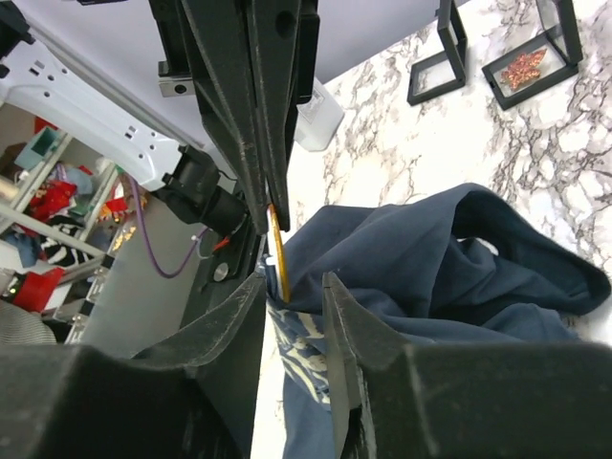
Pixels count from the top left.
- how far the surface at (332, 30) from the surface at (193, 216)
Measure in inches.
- About 14.6 inches
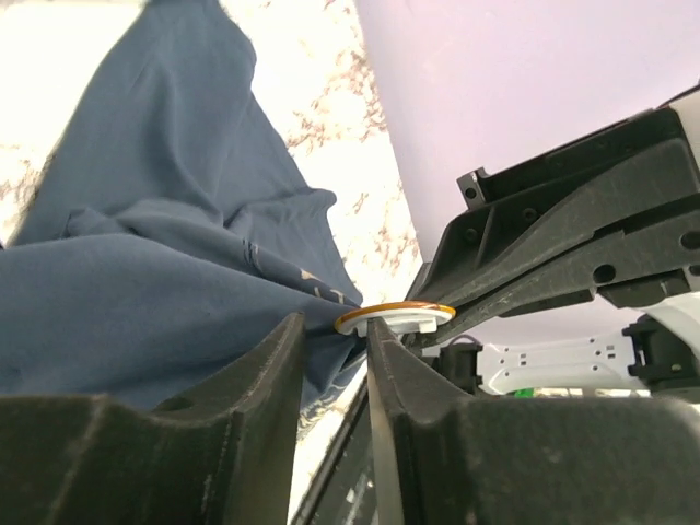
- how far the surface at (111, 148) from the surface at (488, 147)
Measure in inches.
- About 25.4 inches
